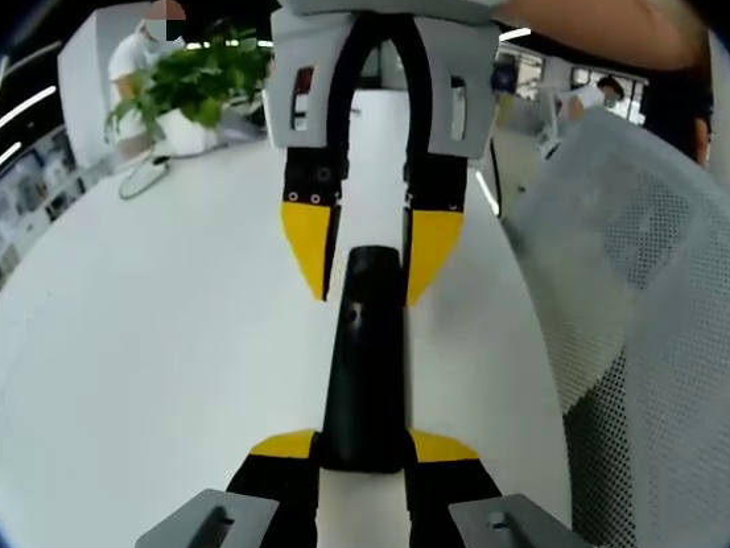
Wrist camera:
- Which has the larger depth value, pixel 229,128 or pixel 205,247?
- Pixel 229,128.
- Work out how far pixel 446,263 is from the camera's viewpoint.
- 20.3 centimeters.
- What's the depth to pixel 184,386?
- 13.4 centimeters.
